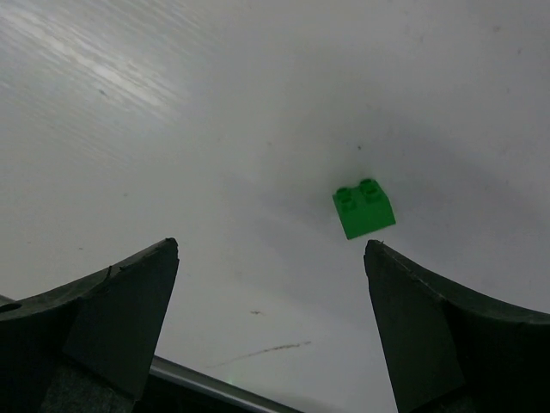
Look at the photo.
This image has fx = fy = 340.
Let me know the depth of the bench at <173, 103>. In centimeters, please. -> That's 20.6 cm.
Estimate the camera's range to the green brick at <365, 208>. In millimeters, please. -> Looks like 203 mm.
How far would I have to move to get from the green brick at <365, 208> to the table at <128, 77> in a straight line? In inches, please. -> roughly 6.4 in
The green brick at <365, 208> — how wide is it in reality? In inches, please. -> Around 1.2 in, I'd say.
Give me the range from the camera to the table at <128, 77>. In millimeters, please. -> The camera is 200 mm from the table at <128, 77>.
